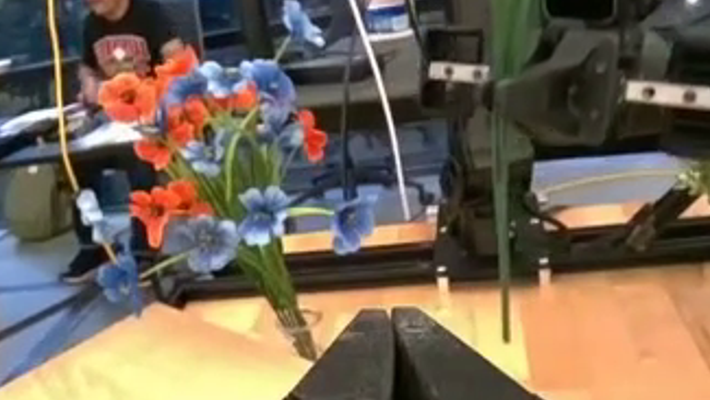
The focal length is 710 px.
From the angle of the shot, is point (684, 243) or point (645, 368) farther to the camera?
point (684, 243)

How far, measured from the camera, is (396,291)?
79.3 cm

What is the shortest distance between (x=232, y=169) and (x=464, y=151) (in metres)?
0.367

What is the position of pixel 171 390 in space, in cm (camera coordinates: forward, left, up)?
(40.1, 10.7, -11.1)

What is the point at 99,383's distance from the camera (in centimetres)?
41.9

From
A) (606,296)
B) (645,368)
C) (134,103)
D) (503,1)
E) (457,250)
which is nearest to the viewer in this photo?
(503,1)

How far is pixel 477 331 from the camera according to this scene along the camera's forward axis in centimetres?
69.1

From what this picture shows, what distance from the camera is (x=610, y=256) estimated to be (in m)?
0.761

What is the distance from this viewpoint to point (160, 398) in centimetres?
39.5

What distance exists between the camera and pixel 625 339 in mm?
643

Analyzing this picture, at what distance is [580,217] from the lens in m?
0.845

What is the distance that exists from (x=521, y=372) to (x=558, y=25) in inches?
12.56

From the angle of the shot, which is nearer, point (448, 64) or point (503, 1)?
point (503, 1)

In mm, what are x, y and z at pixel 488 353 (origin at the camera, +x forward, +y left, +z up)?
(654, -122, -142)

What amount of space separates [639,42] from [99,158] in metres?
1.817

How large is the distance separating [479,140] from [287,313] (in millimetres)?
310

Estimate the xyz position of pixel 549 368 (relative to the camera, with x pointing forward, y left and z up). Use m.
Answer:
(0.619, -0.168, -0.147)

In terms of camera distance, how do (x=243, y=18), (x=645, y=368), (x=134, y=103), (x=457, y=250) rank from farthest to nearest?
(x=243, y=18) > (x=457, y=250) > (x=645, y=368) > (x=134, y=103)

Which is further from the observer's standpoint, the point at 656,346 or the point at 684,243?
the point at 684,243

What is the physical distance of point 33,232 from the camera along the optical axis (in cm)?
332.9

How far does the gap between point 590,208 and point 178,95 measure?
590 mm

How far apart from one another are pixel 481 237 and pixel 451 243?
5.6 centimetres

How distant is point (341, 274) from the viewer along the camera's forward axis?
83.1 centimetres
